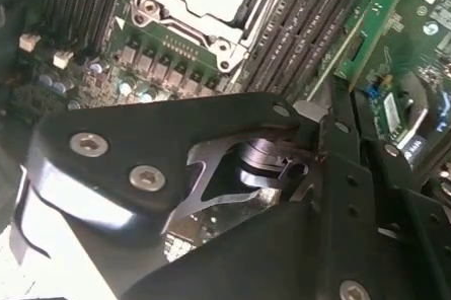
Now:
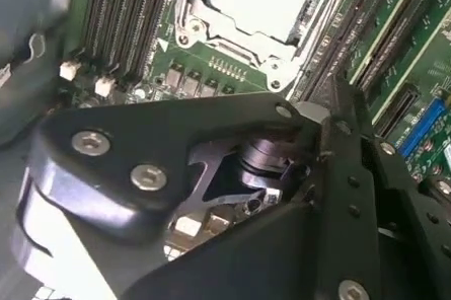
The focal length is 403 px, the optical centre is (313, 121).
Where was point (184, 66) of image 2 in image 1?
[140, 44]
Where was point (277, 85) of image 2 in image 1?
[226, 65]
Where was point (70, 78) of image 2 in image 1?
[29, 50]
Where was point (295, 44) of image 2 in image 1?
[241, 27]
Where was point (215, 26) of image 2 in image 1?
[168, 8]
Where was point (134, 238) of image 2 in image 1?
on the gripper
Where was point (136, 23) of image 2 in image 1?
[94, 1]
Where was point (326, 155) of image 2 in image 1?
on the gripper
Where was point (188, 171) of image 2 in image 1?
on the gripper
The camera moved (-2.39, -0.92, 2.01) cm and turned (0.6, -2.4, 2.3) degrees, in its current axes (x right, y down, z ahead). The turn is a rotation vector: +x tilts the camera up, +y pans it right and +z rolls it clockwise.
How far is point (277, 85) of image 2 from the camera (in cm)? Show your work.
Same point in image 1: (226, 65)
Lens distortion: small
Without the rotation = (226, 65) rotated by (-0.6, 2.4, -2.3) degrees = (242, 73)
Disparity in x = 242 - 277 = -35 px
Pixels from centre = 242 - 313 = -71 px
Depth = (focal length * move right - pixels from centre * move ahead) / disparity = (403 * (-2.39) - (-71) * 2.01) / (-35) = (-963.17 - (-142.71)) / (-35) = -820.46 / (-35) = 23.4 cm
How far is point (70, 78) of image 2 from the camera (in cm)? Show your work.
Same point in image 1: (29, 50)
Lens distortion: too large to triangulate
Depth by eye ≈ 21.9 cm
